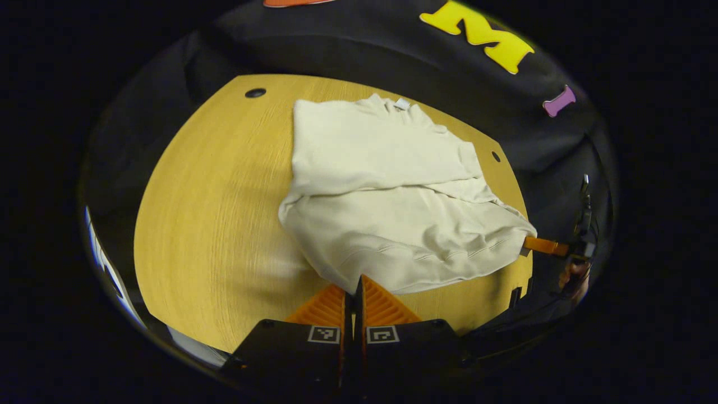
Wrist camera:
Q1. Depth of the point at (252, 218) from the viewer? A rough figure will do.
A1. 20 cm

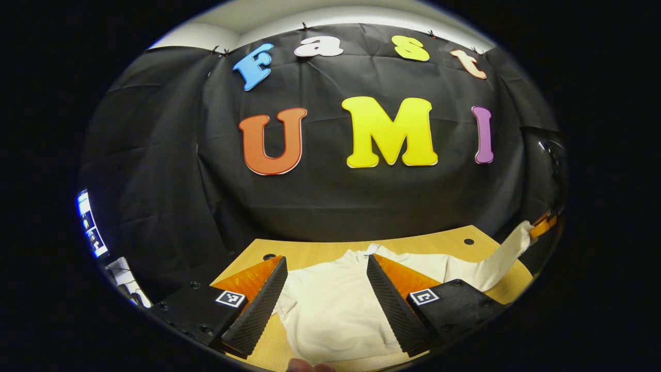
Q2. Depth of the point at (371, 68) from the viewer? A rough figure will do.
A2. 48 cm

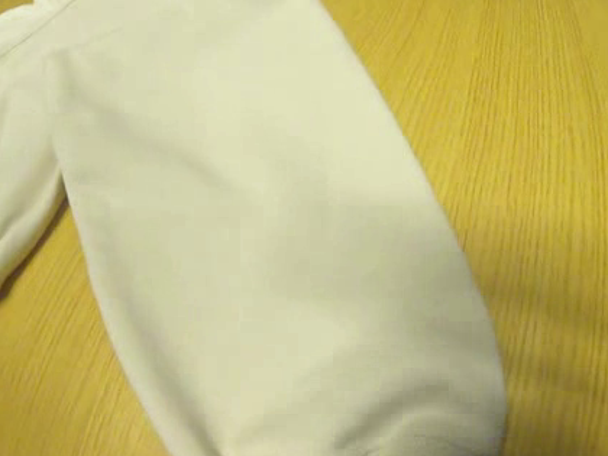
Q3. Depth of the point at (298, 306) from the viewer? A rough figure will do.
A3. 17 cm

